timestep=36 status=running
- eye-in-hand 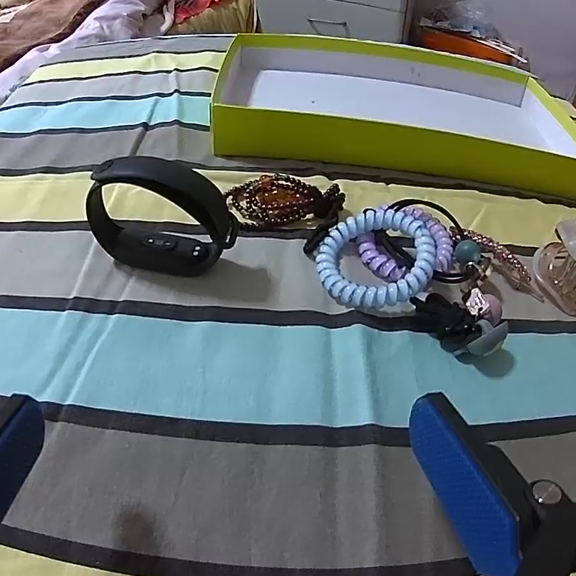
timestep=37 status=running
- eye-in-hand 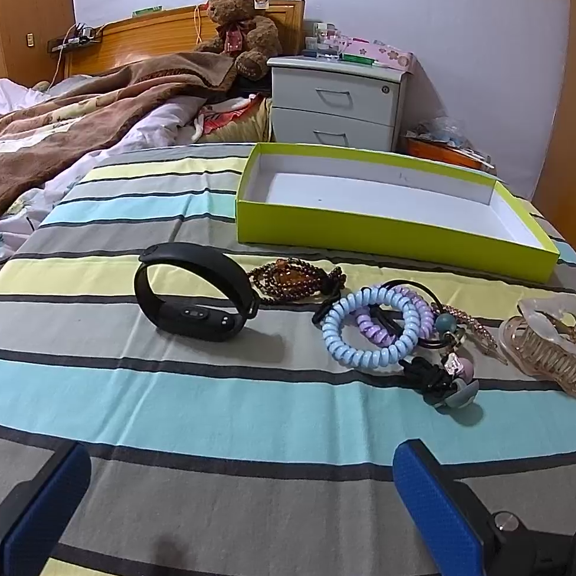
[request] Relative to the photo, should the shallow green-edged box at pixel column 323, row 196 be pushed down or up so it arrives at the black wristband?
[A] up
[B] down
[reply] B
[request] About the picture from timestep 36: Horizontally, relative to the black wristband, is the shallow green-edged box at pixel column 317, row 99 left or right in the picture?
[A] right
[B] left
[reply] A
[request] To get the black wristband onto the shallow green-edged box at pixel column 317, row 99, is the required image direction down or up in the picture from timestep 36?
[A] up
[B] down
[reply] A
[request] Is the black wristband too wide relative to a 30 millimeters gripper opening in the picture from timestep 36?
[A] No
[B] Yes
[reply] B
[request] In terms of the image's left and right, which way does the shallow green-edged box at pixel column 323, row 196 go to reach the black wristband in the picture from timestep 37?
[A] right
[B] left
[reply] B
